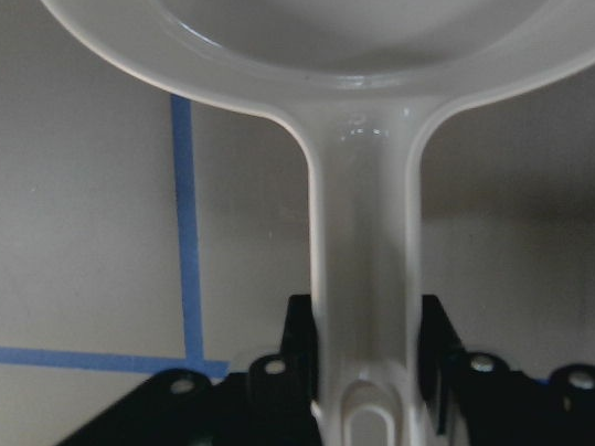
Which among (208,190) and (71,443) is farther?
(208,190)

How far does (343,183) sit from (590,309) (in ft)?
0.52

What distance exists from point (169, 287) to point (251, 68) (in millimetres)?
132

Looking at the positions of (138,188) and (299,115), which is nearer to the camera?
(299,115)

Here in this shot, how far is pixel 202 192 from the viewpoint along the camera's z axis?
0.25 metres

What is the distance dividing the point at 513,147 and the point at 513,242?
43 mm

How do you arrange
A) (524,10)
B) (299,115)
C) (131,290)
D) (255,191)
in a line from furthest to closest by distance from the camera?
(131,290), (255,191), (524,10), (299,115)

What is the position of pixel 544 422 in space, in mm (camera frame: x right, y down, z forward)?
(44, 36, 91)

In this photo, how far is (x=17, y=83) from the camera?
25.8 centimetres

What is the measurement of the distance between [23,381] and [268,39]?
0.23 meters

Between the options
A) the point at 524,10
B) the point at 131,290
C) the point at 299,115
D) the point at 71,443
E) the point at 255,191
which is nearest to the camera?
the point at 71,443

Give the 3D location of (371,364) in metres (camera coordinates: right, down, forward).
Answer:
(0.021, 0.040, 0.145)

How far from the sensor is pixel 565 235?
226mm

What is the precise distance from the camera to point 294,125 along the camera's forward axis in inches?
5.59

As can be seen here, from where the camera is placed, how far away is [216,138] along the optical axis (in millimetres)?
246

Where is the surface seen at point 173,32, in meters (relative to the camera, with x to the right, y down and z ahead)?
(-0.042, -0.065, 0.178)

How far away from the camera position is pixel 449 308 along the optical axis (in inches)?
9.56

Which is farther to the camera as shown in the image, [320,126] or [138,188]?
[138,188]

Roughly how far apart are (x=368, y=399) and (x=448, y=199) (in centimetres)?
11.8

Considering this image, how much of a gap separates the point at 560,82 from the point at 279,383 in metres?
0.18

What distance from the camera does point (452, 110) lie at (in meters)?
0.14

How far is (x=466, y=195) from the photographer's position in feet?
0.76

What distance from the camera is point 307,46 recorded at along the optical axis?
18.0 centimetres
